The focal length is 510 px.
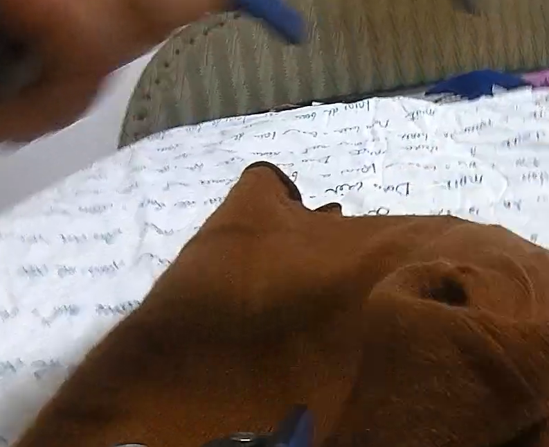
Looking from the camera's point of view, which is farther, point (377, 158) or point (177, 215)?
point (377, 158)

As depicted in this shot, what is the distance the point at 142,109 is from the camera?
132.7 centimetres

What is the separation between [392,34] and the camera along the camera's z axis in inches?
58.76

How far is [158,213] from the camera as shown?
49.4 cm

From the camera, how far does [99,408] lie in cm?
16.4

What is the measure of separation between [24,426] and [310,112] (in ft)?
2.163

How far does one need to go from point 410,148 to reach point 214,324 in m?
0.408

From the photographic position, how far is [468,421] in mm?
87

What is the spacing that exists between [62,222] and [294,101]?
102.1 cm

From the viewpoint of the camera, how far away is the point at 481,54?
160.6cm

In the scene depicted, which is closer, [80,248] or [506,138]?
[80,248]

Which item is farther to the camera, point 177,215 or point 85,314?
point 177,215

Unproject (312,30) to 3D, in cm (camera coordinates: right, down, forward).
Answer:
(9.2, -55.8, 141.7)

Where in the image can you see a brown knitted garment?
(345, 318)

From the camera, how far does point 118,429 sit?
0.155 metres

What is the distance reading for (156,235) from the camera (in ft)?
1.433

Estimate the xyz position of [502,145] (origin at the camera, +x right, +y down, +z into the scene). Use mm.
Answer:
(235, -87, 501)

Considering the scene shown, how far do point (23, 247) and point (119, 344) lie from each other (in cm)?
34.4
